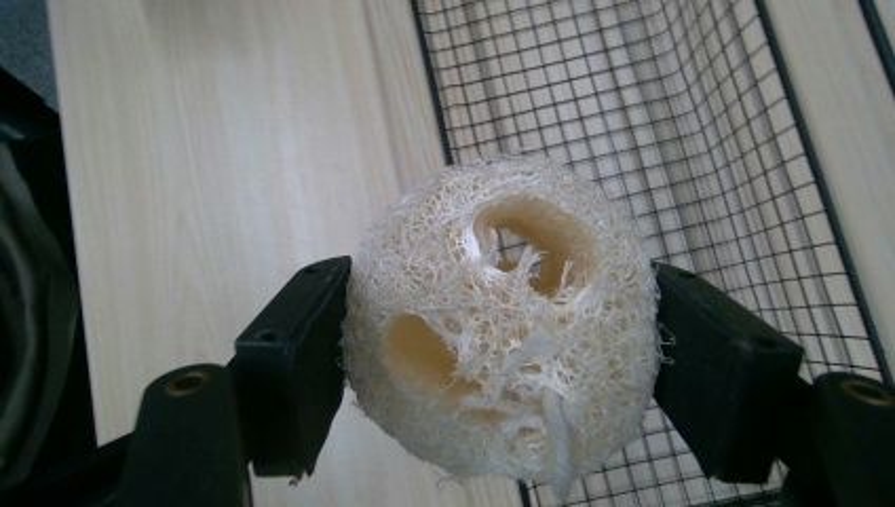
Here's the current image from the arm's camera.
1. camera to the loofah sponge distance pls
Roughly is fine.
The loofah sponge sits 7 centimeters from the camera.
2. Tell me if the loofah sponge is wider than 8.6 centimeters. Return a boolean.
false
